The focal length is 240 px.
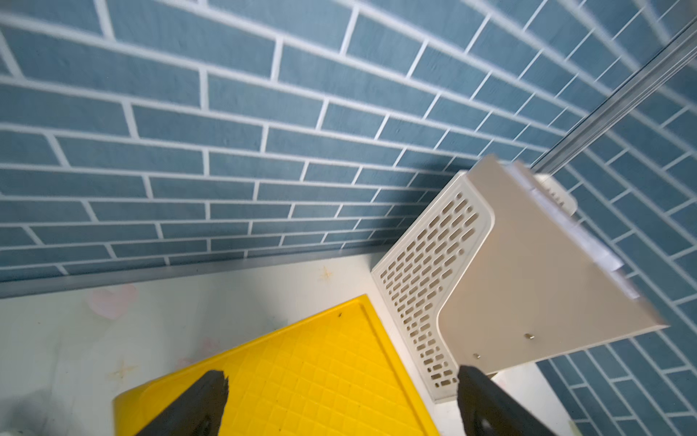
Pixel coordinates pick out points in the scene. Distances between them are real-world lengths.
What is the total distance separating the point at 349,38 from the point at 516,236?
29.1cm

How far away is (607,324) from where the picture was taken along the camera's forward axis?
0.849ft

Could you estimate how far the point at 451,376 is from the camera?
39.9cm

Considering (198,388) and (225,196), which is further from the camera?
(225,196)

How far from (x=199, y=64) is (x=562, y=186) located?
2.394 ft

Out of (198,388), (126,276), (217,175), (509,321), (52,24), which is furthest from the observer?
(126,276)

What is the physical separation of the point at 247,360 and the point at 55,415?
0.934 feet

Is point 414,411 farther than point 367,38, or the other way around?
point 367,38

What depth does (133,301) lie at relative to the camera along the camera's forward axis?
0.350 metres

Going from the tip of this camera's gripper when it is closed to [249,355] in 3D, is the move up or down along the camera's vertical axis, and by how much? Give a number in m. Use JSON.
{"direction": "down", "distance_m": 0.030}

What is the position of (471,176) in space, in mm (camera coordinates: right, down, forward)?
(187, -76, 348)

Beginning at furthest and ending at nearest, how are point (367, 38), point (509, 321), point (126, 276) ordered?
point (126, 276)
point (509, 321)
point (367, 38)

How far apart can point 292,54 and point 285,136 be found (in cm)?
8.7

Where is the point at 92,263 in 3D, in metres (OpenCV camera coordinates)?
(-0.360, 0.039, 0.353)

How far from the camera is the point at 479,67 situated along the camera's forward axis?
32.1cm

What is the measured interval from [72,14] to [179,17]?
0.065 metres

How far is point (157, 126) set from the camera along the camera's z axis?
0.243 meters

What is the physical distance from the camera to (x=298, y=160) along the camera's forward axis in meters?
0.337

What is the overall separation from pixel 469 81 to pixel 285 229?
355mm

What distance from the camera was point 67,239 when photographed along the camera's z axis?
307 mm

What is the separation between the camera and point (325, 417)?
6.57 inches

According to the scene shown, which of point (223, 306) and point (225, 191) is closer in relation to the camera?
point (225, 191)

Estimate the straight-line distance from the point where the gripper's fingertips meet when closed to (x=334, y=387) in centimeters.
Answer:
10.1

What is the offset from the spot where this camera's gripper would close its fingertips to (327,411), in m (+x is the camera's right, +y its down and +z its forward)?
(-0.009, 0.065, 0.074)

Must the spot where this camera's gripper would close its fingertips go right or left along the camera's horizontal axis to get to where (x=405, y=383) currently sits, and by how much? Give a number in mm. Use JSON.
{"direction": "right", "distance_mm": 53}

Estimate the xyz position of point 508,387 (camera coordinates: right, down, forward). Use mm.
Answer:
(356, 302, 514)

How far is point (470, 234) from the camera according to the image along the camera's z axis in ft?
1.147
